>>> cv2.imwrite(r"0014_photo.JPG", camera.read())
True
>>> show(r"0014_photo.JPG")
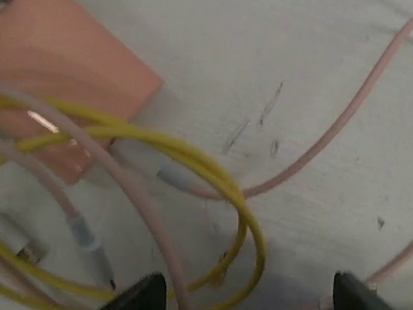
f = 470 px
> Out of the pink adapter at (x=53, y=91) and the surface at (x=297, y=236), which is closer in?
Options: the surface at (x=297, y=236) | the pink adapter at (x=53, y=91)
the pink adapter at (x=53, y=91)
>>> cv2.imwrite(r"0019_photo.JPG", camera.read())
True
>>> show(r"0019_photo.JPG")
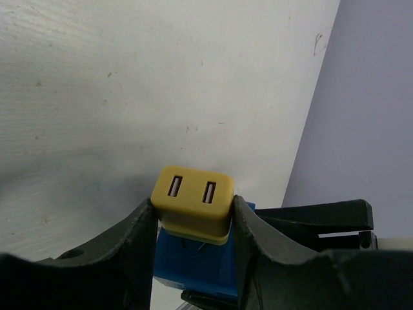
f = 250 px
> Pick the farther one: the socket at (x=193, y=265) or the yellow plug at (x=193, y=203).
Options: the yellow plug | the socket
the socket
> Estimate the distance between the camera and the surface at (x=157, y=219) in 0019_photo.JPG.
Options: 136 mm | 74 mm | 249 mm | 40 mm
136 mm
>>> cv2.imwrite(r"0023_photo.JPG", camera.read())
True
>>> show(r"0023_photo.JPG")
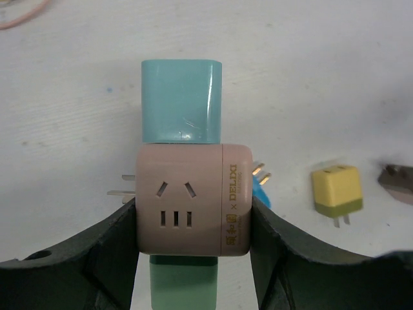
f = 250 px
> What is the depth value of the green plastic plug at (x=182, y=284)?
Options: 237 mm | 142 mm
142 mm
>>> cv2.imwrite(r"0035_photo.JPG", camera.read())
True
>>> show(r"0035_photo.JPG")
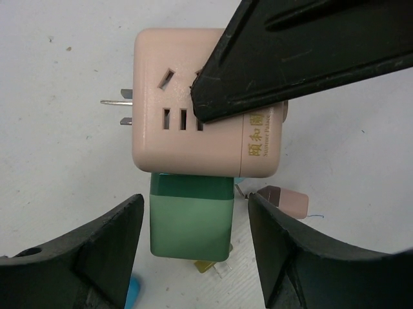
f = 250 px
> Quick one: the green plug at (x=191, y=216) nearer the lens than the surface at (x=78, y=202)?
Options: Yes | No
Yes
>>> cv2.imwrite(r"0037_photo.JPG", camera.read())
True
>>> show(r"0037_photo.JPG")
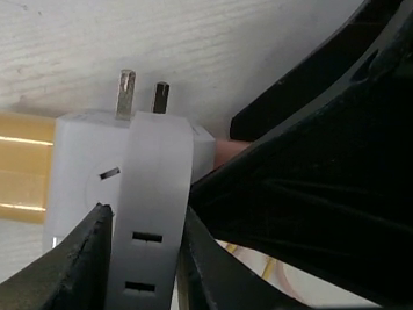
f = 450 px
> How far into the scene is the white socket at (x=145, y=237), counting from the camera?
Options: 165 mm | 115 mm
115 mm
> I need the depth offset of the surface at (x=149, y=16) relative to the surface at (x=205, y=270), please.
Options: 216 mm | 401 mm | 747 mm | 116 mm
116 mm
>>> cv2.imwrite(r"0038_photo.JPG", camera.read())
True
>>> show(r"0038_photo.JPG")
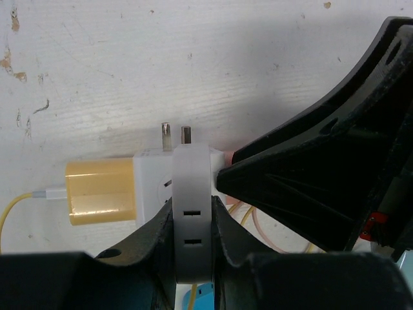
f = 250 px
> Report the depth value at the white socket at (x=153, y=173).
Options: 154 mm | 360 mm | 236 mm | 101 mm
154 mm
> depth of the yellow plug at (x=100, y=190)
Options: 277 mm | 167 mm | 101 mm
167 mm
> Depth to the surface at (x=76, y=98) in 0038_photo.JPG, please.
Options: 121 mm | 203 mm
203 mm
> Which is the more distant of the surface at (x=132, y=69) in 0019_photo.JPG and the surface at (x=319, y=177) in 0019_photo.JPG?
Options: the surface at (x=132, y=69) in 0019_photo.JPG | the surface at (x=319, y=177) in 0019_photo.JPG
the surface at (x=319, y=177) in 0019_photo.JPG
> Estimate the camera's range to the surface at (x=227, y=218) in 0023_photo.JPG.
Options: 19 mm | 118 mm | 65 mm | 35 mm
118 mm
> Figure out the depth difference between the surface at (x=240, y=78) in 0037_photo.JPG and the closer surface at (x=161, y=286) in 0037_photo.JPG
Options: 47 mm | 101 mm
101 mm
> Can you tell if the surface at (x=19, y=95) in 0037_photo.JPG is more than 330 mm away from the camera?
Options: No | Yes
No
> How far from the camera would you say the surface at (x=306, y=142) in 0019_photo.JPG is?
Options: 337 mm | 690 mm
690 mm
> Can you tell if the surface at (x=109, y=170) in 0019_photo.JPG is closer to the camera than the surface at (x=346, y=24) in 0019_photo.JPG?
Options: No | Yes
Yes
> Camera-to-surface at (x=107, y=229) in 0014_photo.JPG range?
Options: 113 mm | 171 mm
171 mm
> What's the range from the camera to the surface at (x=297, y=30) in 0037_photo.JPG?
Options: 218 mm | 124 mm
218 mm
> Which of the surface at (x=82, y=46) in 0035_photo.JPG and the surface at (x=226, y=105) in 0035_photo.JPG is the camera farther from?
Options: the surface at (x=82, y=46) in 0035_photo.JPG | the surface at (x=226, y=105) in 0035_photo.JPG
the surface at (x=82, y=46) in 0035_photo.JPG
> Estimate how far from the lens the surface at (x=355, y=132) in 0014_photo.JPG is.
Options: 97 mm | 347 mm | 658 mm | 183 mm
183 mm
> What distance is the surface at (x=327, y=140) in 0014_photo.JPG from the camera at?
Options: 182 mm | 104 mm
182 mm
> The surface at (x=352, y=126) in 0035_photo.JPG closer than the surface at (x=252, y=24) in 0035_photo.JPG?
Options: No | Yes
No
